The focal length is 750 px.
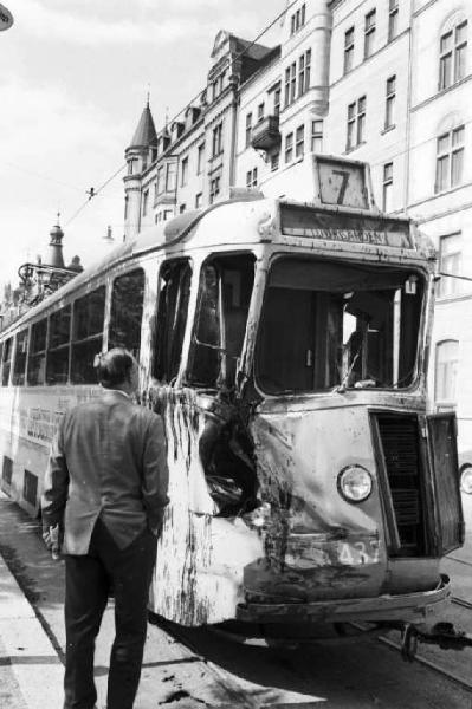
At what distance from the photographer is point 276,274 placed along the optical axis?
4801 millimetres

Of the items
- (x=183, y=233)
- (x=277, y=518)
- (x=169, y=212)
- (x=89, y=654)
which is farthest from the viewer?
(x=169, y=212)

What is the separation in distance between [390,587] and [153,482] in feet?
5.91

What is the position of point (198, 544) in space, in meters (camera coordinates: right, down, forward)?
(-0.23, 1.16, 4.61)

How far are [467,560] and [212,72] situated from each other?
39518mm

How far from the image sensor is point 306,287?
514cm

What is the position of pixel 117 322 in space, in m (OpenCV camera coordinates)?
(-0.97, -0.27, 6.19)

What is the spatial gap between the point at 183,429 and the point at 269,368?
27.8 inches

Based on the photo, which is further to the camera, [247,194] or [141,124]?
[141,124]

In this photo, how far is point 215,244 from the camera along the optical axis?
4.86m

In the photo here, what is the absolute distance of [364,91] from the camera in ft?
95.4

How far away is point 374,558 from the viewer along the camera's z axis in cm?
444

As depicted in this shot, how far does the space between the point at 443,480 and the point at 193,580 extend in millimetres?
1817

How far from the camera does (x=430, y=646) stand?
222 inches

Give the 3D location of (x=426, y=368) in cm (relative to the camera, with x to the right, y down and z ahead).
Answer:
(133, 10, 525)

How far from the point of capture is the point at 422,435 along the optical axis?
486 centimetres

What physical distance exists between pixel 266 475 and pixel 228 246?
4.81 ft

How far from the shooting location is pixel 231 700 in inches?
175

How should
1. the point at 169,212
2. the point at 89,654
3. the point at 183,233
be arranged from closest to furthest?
the point at 89,654
the point at 183,233
the point at 169,212

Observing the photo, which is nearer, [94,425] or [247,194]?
[94,425]

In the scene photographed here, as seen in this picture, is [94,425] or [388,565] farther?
[388,565]

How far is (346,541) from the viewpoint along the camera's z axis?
439cm

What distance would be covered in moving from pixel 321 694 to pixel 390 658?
90 cm
